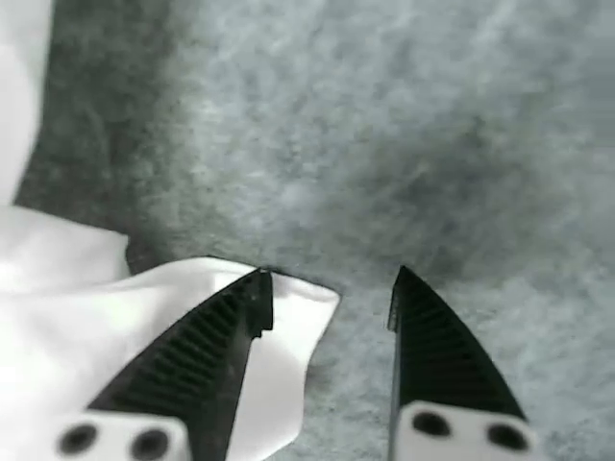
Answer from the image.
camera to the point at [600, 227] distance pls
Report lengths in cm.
11.1 cm
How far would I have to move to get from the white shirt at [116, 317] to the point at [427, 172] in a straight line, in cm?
10.0 cm
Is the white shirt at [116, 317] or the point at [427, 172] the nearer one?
The point at [427, 172]
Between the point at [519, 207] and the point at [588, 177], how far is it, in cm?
1.6 cm
